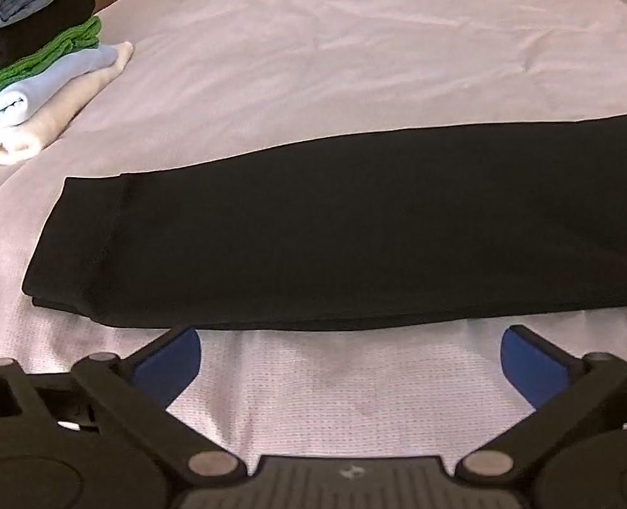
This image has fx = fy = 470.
I'd like to know which is nearer the camera: the spot at (110,420) or the white bed cover near (426,53). Depth-wise, of the spot at (110,420) and the white bed cover near (426,53), the nearer is the spot at (110,420).
I'd like to know which is nearer the camera: the spot at (109,403) or the spot at (26,179). Depth-wise, of the spot at (109,403) and the spot at (26,179), the nearer is the spot at (109,403).
I'd like to know which is nearer the camera: the spot at (536,119) or the spot at (338,401). Depth-wise, of the spot at (536,119) and the spot at (338,401), the nearer is the spot at (338,401).
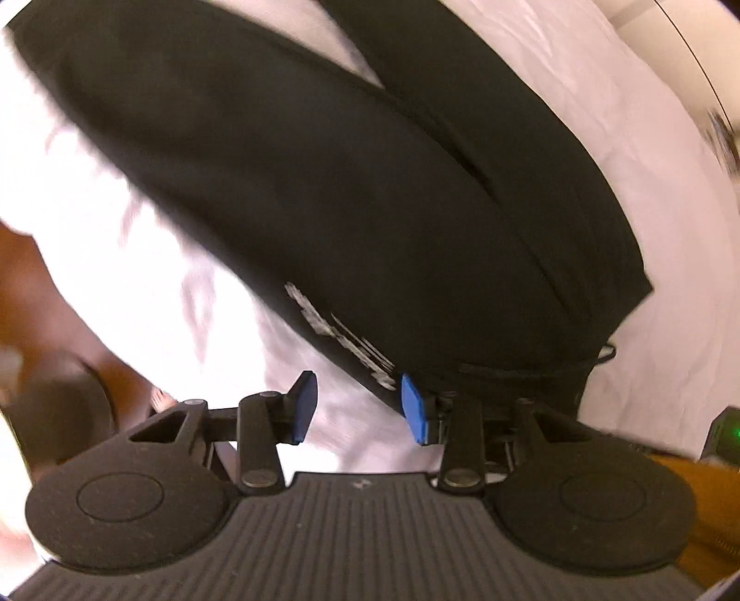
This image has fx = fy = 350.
I'd like to know which is nearer the camera: the black garment near (370,185) or the spot at (583,363). Depth-wise, of the black garment near (370,185) and the spot at (583,363), the nearer is the black garment near (370,185).
I'd like to know which is nearer the camera: the spot at (358,114) or the spot at (577,272). Depth-wise, of the spot at (358,114) and the spot at (577,272), the nearer is the spot at (358,114).
I'd like to know which is nearer the camera: the spot at (532,66) or the spot at (535,127). Depth-wise, of the spot at (532,66) and the spot at (535,127), the nearer is the spot at (535,127).
